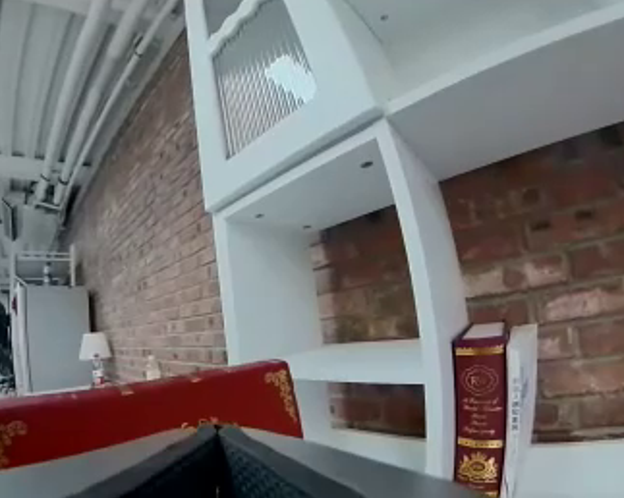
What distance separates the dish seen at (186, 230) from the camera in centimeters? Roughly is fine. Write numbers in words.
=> no dish in view
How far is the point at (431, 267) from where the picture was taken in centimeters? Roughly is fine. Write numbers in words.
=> twenty-nine centimetres
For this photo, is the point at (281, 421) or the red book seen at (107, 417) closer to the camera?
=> the red book seen at (107, 417)
